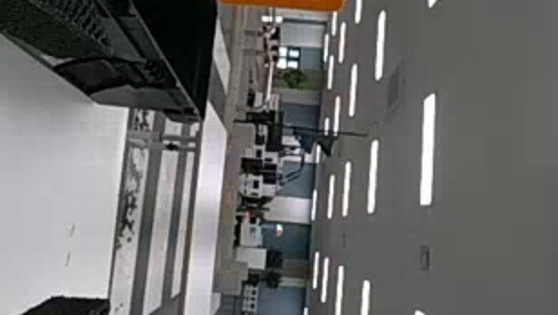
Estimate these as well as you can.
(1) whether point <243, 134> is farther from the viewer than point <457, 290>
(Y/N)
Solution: Y.
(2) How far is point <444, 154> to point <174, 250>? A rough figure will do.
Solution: 3.0 m.
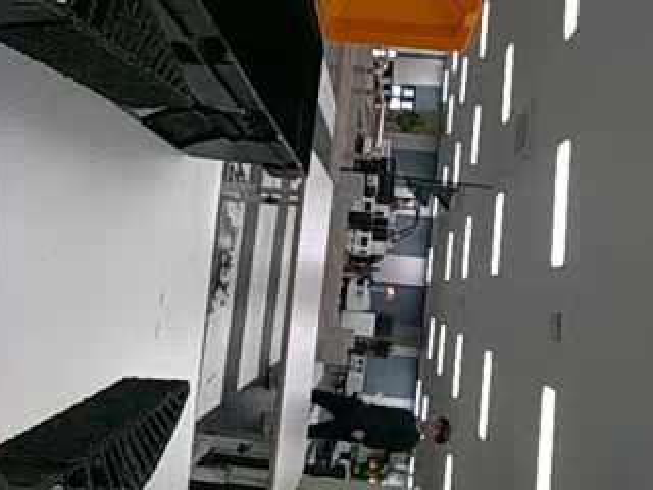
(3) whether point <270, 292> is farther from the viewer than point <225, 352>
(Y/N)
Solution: Y.
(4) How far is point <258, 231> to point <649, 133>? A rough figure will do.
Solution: 2.9 m.
